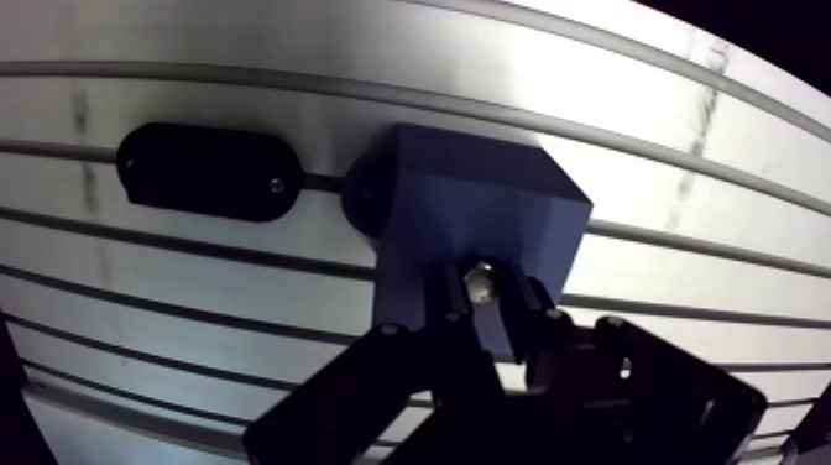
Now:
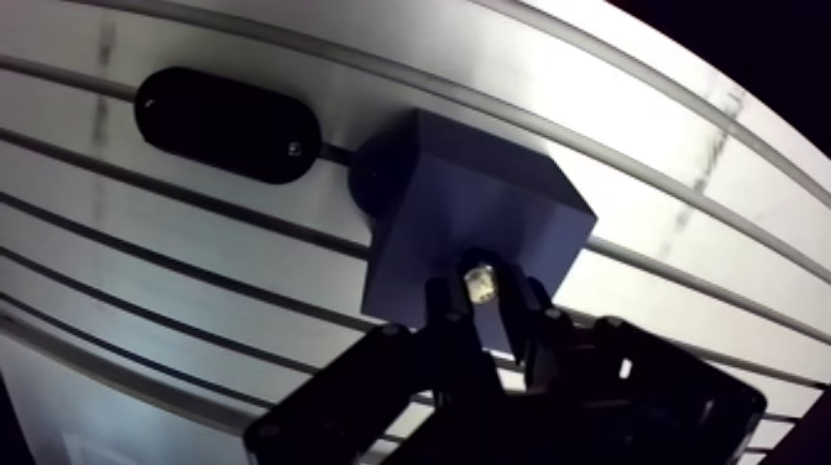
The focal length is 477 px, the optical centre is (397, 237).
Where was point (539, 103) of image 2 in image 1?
[518, 96]
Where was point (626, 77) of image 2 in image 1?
[603, 53]
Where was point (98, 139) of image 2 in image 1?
[90, 204]
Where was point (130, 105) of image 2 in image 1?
[113, 167]
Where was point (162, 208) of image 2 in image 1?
[165, 261]
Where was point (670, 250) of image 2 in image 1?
[678, 220]
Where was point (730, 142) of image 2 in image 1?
[721, 99]
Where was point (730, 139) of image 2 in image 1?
[721, 95]
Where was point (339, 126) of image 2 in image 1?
[321, 155]
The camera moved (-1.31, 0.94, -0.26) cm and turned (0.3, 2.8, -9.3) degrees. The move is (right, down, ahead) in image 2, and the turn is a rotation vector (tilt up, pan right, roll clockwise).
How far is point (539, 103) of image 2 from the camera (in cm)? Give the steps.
In image 1: (518, 96)
Lens distortion: too large to triangulate
Estimated depth ≈ 22.2 cm
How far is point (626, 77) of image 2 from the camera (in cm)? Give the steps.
In image 1: (603, 53)
Lens distortion: too large to triangulate
Estimated depth ≈ 21.3 cm
